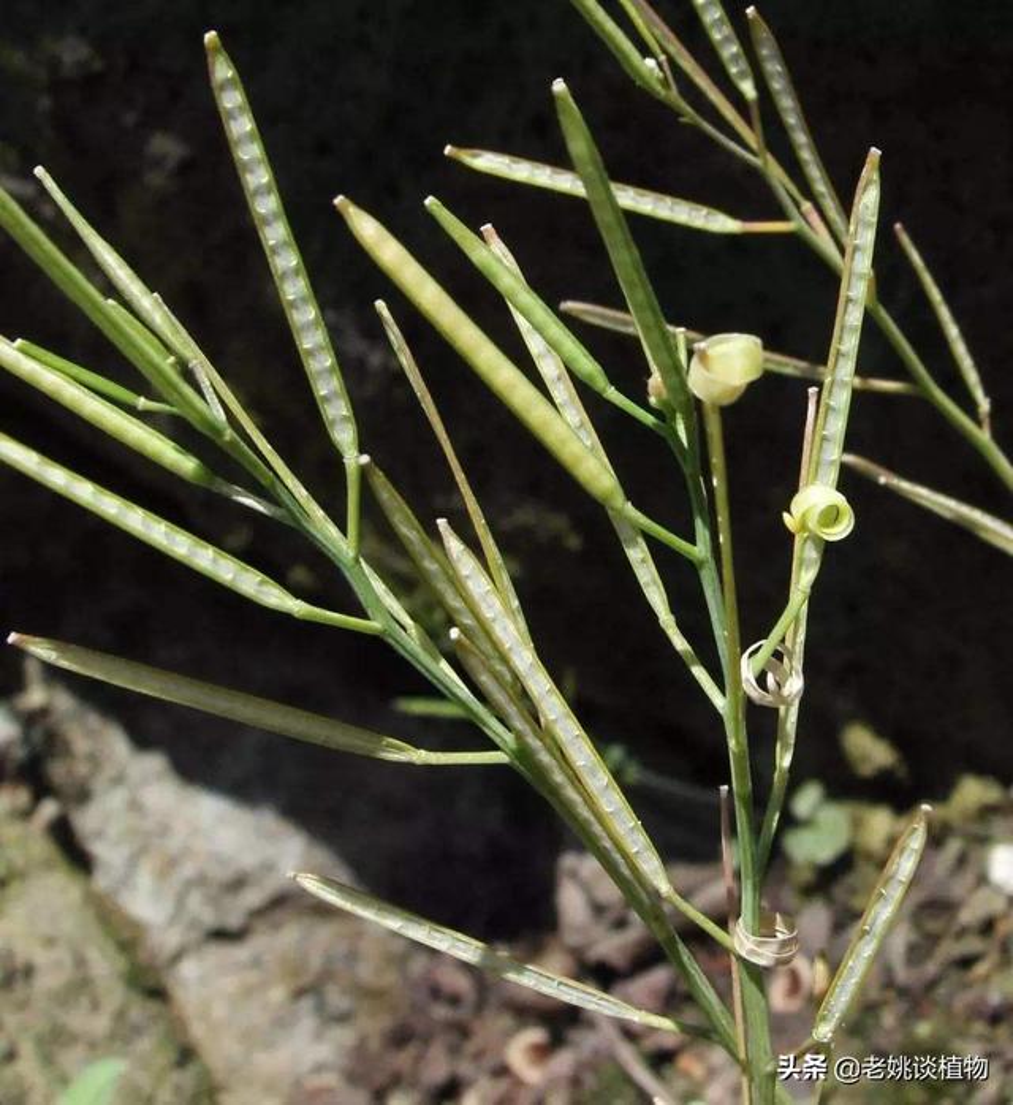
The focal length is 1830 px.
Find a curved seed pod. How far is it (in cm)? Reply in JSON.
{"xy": [284, 252], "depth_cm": 8.8}
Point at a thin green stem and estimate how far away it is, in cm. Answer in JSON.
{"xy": [353, 504], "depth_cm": 8.7}
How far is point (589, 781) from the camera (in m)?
0.091
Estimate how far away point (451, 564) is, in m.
0.091
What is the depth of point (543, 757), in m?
0.091
